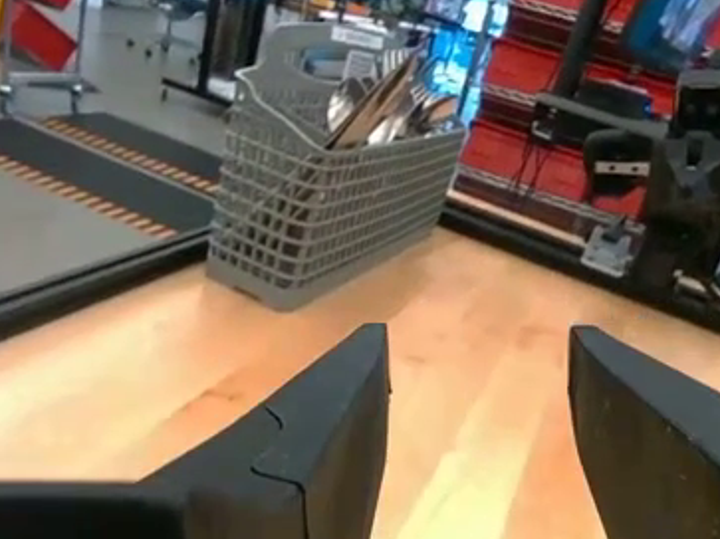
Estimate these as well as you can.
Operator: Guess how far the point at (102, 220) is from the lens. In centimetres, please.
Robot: Approximately 252.6 centimetres.
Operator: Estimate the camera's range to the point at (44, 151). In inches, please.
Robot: Approximately 119.2 inches.
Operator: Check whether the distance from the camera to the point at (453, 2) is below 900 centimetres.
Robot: Yes.
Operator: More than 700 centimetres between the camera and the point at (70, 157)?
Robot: No.
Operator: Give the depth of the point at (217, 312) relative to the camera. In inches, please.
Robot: Approximately 18.8 inches.
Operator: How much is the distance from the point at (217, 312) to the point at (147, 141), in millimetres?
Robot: Approximately 3271 millimetres.
